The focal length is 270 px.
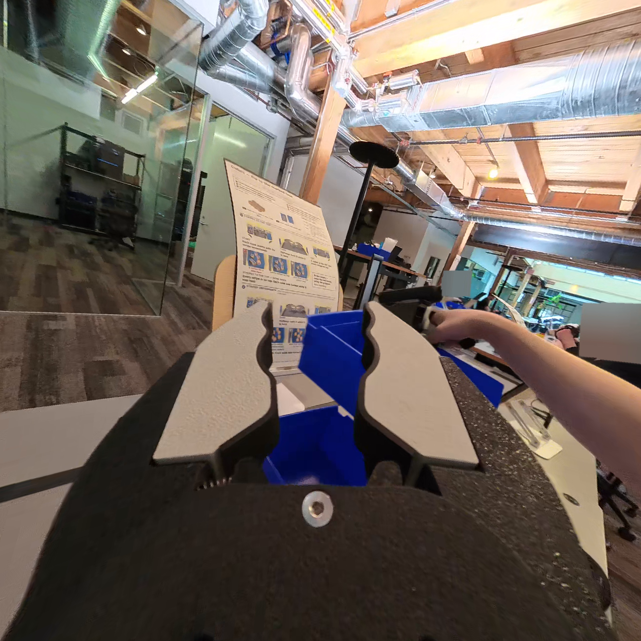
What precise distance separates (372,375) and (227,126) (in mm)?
4822

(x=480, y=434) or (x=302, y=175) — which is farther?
(x=302, y=175)

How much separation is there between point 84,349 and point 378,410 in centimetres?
238.2

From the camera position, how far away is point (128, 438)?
0.211 feet

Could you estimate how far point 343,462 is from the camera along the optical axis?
0.538 metres

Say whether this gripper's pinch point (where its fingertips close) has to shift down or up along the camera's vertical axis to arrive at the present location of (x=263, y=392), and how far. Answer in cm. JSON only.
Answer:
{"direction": "down", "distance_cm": 2.9}

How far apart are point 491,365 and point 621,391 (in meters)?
1.962

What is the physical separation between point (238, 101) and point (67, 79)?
2179mm

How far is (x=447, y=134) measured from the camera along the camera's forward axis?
415.8 cm

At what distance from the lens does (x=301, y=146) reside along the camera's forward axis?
4.095 meters

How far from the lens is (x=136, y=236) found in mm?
4230

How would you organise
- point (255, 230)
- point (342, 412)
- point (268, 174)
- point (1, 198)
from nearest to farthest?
point (255, 230), point (342, 412), point (268, 174), point (1, 198)

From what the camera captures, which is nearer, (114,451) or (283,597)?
(283,597)

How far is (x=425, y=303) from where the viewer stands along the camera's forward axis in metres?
0.507

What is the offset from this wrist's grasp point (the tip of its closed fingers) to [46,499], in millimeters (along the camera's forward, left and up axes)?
(195, 344, -234)

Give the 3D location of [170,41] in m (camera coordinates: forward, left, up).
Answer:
(2.380, 1.325, 2.465)

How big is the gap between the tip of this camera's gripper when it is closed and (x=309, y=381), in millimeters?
735

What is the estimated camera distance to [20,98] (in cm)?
324.3

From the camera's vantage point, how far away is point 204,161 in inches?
156.80

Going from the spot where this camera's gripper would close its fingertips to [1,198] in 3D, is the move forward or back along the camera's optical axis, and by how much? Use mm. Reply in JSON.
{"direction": "forward", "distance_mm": 4294}

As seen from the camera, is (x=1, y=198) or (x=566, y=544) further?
(x=1, y=198)

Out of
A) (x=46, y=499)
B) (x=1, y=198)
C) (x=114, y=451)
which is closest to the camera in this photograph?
(x=114, y=451)

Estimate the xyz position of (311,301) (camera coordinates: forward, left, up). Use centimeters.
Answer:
(62.3, 2.0, 4.3)

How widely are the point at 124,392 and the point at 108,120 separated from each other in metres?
4.140

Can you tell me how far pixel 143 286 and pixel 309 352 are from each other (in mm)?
3584

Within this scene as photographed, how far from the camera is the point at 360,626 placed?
0.037 m

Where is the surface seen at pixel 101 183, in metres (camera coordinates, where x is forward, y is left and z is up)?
(4.041, 3.293, 2.059)
